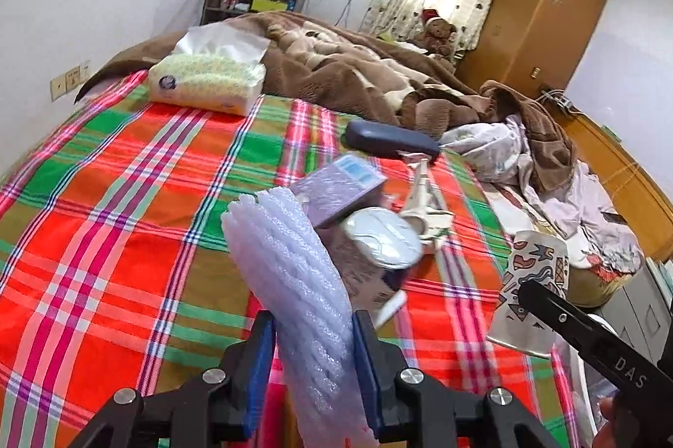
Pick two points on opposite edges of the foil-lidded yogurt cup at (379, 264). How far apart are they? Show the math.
Real size ≈ 5.2 cm
Edges: (346, 217), (399, 291)
Size in pixels = √((399 - 346)² + (291 - 217)²) = 91 px
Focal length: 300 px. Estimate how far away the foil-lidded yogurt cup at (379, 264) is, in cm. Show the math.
Distance from the camera = focal length × real size / size in pixels = 300 × 5.2 / 91 = 17.1 cm
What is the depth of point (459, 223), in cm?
31.6
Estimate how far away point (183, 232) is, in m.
0.20
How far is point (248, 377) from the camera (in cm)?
7.6
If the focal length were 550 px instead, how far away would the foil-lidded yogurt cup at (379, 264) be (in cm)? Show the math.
Distance from the camera = focal length × real size / size in pixels = 550 × 5.2 / 91 = 31.4 cm
